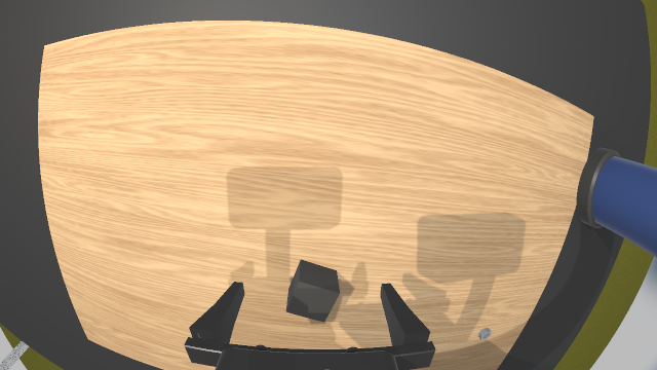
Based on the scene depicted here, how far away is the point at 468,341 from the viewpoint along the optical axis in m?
0.245

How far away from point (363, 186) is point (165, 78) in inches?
6.44

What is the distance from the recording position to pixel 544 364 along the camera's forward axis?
294 millimetres

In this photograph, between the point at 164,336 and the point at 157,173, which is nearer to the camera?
the point at 157,173

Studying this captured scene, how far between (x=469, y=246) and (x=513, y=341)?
19.6cm

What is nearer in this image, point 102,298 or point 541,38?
point 541,38

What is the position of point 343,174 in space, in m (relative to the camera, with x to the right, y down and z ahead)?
(0.010, -0.007, 0.188)

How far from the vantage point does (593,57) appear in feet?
0.560

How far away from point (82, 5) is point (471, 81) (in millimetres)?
340

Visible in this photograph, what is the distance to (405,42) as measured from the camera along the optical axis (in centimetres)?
16.7

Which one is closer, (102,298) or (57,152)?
(57,152)

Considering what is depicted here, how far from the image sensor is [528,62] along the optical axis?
0.173 meters

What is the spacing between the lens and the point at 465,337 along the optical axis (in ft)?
0.795

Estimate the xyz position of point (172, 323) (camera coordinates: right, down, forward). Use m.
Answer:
(-0.156, 0.137, 0.217)

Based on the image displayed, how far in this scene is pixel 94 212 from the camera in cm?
18.4

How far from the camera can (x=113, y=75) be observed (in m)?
0.157

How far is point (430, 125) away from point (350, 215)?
87 millimetres
